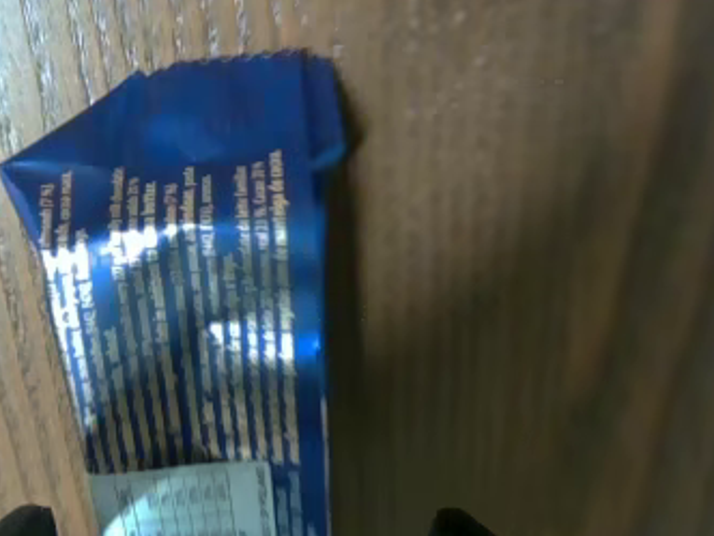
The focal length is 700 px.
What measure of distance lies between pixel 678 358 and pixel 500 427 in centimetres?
3.0

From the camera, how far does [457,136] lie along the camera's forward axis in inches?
3.82

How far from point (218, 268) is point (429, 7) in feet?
0.137

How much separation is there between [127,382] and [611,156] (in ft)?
0.235

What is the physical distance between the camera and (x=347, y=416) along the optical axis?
0.360 ft

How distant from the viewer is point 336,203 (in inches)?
3.79

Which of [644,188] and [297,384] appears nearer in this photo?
[297,384]

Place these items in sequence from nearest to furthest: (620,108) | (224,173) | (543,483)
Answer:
(224,173), (620,108), (543,483)

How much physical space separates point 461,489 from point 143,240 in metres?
0.073

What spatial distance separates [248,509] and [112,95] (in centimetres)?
5.6

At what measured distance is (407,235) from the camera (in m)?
0.101

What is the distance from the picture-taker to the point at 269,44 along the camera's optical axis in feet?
0.285

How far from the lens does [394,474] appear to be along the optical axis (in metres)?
0.116

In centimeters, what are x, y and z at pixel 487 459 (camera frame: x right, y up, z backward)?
(2.1, -3.2, -11.9)

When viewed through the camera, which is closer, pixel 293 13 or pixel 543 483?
pixel 293 13

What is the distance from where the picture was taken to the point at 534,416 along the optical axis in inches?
4.62

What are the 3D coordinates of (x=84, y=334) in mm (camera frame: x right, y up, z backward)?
(-32, -8, -77)

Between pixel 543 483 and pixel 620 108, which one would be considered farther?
pixel 543 483

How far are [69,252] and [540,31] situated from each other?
0.211 feet

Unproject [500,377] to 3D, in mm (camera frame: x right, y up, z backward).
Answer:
(21, -17, -113)

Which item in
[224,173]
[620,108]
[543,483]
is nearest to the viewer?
[224,173]

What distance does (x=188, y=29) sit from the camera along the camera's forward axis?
84 millimetres

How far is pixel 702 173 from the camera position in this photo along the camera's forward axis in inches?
4.22
